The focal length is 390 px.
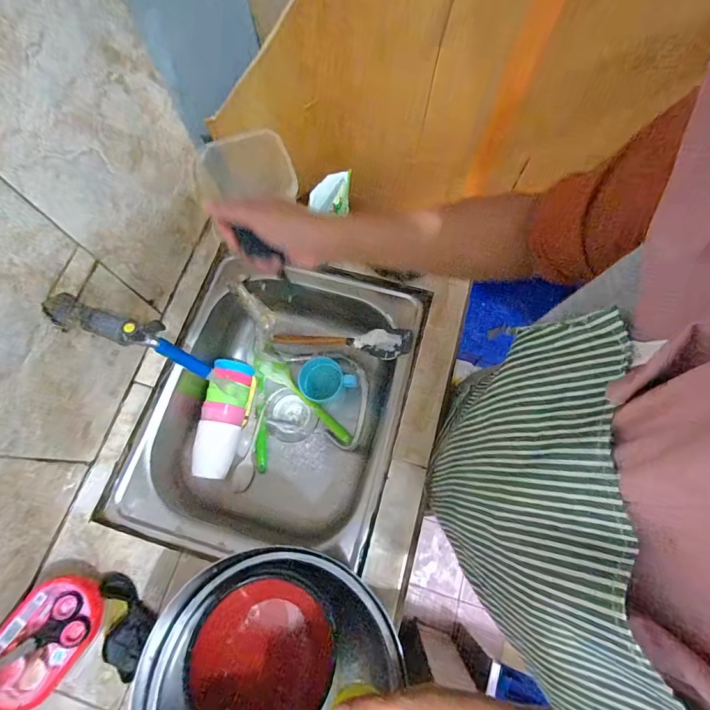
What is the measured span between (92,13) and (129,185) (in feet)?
0.56

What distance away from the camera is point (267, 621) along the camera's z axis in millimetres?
444

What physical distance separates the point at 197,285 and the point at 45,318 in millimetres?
261

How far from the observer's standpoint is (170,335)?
65.9cm

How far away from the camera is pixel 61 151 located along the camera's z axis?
407 millimetres

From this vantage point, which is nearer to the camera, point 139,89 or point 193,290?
point 139,89

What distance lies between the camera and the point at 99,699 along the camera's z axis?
503 mm

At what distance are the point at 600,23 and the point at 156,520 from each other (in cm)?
97.7

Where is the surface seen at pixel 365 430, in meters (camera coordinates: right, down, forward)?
(0.020, 0.142, 0.736)

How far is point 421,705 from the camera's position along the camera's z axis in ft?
1.13

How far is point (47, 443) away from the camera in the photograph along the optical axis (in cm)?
49.6

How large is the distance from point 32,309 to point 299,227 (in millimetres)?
308

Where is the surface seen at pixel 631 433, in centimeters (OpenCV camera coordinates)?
(13.2, 3.7, 18.5)

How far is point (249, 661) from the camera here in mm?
407

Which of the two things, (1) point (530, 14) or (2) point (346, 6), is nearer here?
(2) point (346, 6)

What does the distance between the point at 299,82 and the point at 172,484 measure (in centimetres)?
65.1

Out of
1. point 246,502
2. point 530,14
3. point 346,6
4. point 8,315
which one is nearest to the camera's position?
point 8,315

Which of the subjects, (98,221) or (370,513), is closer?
(98,221)

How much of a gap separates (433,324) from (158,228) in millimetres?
455

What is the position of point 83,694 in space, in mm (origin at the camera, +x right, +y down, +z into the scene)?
(-351, 440, 504)

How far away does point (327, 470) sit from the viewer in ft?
2.43

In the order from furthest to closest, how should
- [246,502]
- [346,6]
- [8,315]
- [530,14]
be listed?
[246,502] > [530,14] > [346,6] > [8,315]

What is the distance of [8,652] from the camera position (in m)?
0.47
